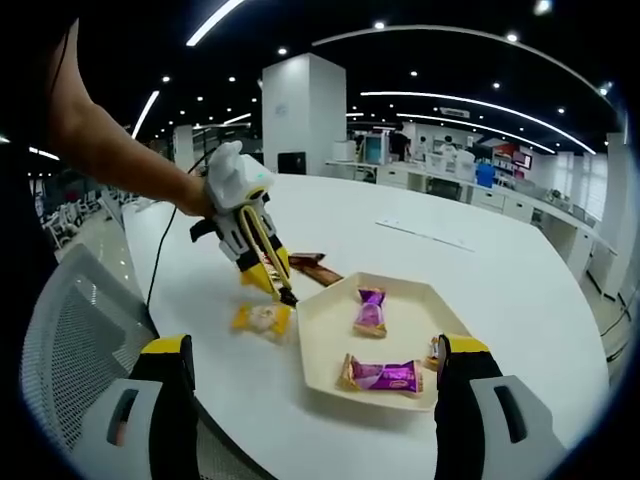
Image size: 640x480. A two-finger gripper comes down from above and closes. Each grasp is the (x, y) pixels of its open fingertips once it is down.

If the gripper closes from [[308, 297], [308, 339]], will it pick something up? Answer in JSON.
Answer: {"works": false, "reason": "misses"}

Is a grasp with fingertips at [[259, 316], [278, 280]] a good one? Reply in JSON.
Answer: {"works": false, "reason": "finger_hits_object"}

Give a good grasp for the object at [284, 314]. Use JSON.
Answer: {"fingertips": [[255, 334], [270, 298]]}

